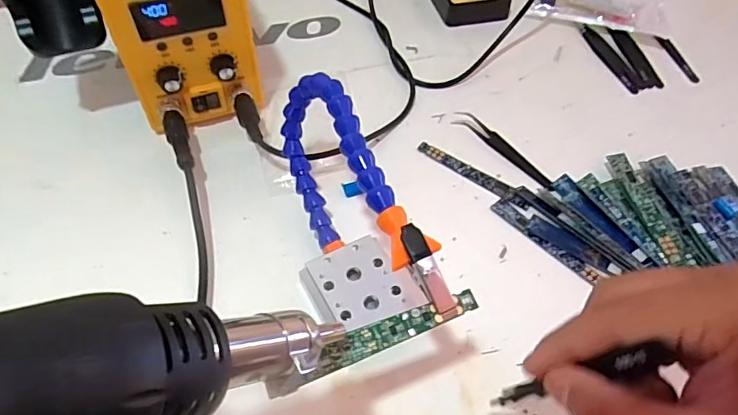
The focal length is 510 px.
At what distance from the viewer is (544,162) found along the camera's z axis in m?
0.418

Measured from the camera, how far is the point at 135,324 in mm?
123

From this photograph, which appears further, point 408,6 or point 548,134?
point 408,6

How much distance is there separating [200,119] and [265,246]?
0.129m

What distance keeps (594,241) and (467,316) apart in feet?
0.365

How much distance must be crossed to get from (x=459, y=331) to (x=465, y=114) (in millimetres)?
194

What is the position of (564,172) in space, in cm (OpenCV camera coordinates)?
(15.6, -2.8, 40.9)

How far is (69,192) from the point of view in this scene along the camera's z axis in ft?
1.255

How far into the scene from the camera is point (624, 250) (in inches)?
14.34

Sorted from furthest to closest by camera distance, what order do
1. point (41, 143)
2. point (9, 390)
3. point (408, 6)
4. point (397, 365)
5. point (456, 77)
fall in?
point (408, 6) > point (456, 77) > point (41, 143) > point (397, 365) > point (9, 390)

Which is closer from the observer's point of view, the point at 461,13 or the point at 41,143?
the point at 41,143

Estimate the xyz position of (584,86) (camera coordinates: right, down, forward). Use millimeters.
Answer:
(200, -113, 475)

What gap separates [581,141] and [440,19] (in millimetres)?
207

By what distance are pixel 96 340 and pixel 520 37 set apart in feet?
1.632

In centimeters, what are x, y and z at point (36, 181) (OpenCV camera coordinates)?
(-25.1, -2.0, 38.8)

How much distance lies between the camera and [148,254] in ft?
1.149

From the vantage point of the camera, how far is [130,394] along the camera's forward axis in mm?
116

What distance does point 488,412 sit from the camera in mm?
305

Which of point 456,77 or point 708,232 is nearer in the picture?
point 708,232

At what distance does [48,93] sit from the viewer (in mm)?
447

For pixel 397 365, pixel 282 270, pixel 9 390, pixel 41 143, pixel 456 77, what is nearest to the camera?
pixel 9 390

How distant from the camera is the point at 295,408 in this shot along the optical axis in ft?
0.994

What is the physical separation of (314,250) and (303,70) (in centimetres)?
19.8
